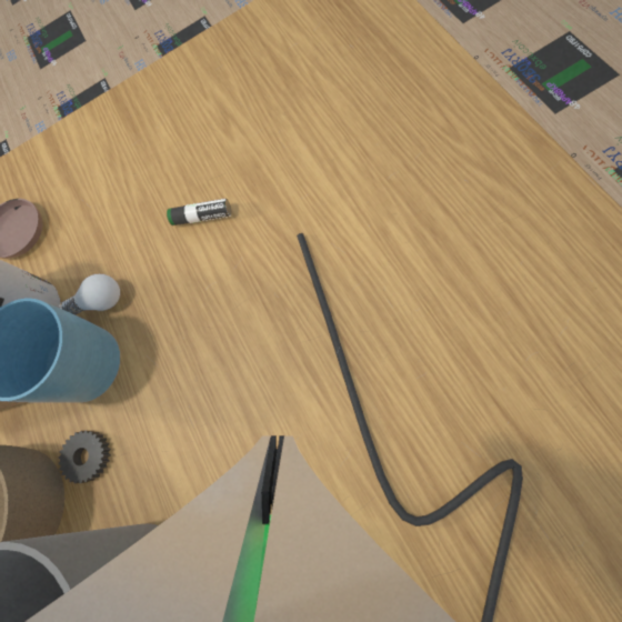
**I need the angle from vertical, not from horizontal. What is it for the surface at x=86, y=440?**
89°

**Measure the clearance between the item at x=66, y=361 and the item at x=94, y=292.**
0.5 centimeters

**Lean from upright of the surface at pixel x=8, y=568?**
7°

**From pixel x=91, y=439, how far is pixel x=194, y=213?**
18.5 centimeters

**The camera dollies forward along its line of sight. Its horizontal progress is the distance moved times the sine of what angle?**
19°

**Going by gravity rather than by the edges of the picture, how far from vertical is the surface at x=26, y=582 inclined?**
7°

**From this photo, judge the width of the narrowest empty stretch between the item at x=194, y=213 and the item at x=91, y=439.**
16.8 centimeters

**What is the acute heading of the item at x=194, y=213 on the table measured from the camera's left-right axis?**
4°

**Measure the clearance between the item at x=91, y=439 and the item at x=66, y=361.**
2.1 centimeters

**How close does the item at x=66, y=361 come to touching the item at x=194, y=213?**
9.8 centimeters

